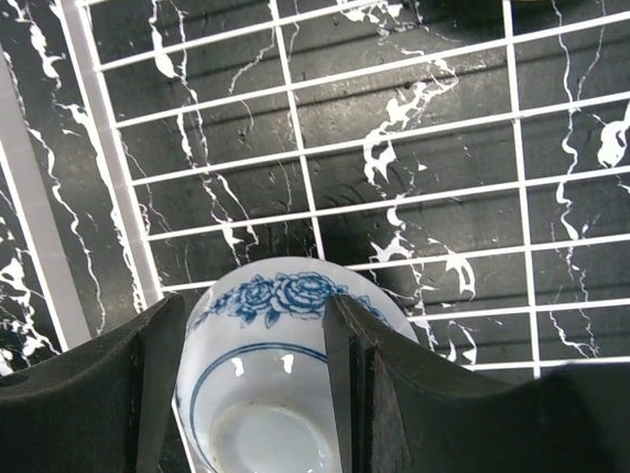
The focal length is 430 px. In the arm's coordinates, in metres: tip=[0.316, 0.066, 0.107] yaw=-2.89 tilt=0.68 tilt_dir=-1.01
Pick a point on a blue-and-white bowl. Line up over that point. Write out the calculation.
Blue-and-white bowl: at (253, 393)
Going straight down, the gripper lands at: (272, 279)
Error right in the image ≈ 0.001 m
Error up in the image ≈ -0.031 m
Image right, in the arm's axes = (cos(yaw), sin(yaw)) = (cos(-2.89), sin(-2.89)) = (-0.969, -0.249)
Image up, in the arm's axes = (-sin(yaw), cos(yaw)) = (0.249, -0.969)
Move = error right × image right + error up × image up = 0.001 × (-0.969, -0.249) + (-0.031) × (0.249, -0.969) = (-0.009, 0.030) m
New position = tip + move = (0.316, 0.066) + (-0.009, 0.030) = (0.307, 0.096) m
Length of the move = √((-0.009)² + 0.030²) = 0.031 m
Lined up already (within 0.02 m)? 0.031 ≥ 0.02, so no
